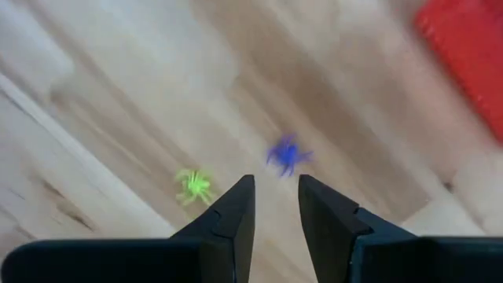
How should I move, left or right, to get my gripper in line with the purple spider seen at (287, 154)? right
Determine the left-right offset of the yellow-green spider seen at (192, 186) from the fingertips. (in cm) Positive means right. -6.0
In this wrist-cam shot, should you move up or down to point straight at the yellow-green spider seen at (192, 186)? down
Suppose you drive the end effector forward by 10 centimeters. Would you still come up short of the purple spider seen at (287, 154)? no
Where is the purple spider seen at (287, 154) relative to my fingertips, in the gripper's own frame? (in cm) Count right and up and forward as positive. [1.3, -2.0, 8.0]
